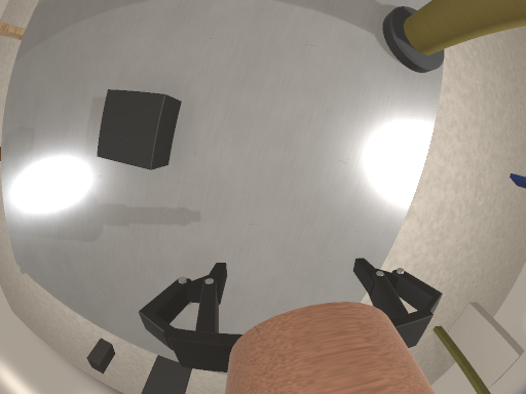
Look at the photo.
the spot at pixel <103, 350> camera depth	1.509 m
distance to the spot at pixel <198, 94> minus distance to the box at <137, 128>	0.031 m
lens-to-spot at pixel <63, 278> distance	0.274 m
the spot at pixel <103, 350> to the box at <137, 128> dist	2.774 m
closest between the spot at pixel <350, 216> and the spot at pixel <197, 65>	the spot at pixel <197, 65>
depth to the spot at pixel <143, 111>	0.167 m
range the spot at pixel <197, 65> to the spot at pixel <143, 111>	0.077 m
